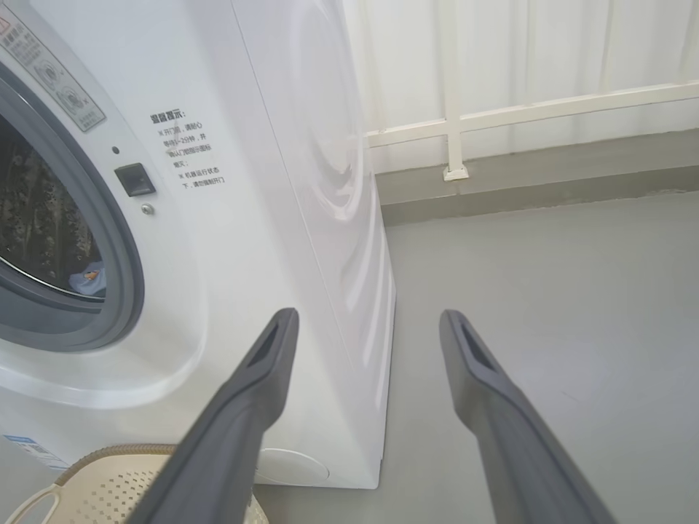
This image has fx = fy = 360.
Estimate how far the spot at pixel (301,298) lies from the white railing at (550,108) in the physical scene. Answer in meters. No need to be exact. 0.91
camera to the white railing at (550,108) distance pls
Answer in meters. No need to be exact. 0.87
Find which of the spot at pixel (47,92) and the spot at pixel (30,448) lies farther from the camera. spot at pixel (30,448)
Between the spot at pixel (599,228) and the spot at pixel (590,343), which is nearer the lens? spot at pixel (590,343)
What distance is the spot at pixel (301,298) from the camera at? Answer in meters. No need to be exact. 0.27
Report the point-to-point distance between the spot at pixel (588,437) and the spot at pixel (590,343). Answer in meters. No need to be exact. 0.18
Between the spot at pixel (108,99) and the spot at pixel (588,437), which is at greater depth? spot at pixel (588,437)
